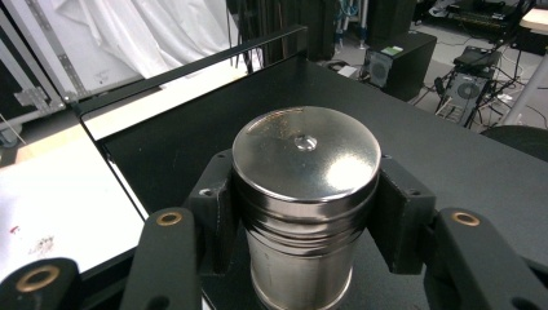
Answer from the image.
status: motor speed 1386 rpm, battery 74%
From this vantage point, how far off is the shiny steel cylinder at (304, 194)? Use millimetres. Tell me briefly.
Estimated at 61 mm.

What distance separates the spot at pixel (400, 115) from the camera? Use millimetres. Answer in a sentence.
It's roughly 217 mm from the lens.

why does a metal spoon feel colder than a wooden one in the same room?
metal conducts heat away from your hand faster than wood does.

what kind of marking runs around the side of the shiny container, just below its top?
there are raised rings or ridges running around it.

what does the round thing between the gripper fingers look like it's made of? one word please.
metal

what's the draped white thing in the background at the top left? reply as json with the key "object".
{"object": "white cloth or sheet"}

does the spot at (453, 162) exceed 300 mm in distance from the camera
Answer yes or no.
no

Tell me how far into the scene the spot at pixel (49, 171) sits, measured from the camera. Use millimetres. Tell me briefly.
Looks like 401 mm.

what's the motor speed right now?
1386 rpm

